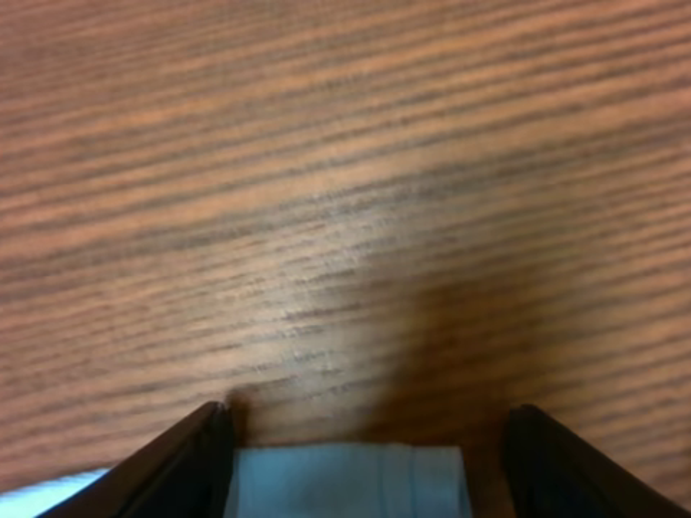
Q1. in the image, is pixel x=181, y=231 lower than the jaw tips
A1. No.

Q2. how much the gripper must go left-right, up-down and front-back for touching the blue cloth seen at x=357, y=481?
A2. 0.2 cm left, 1.2 cm down, 0.3 cm back.

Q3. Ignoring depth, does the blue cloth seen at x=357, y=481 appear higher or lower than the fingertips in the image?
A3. Lower.

